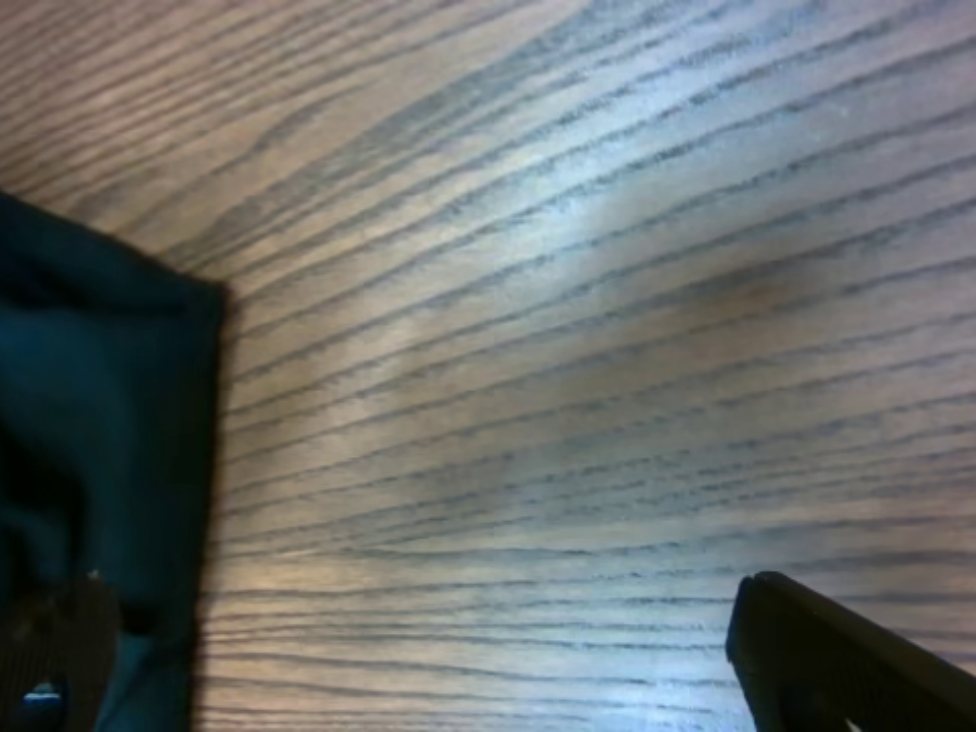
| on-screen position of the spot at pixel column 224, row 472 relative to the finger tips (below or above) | Above. |
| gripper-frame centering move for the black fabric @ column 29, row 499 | Left 122 mm and down 51 mm. |
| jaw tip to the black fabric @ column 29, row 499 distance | 162 mm. |
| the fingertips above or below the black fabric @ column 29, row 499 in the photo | Below. |
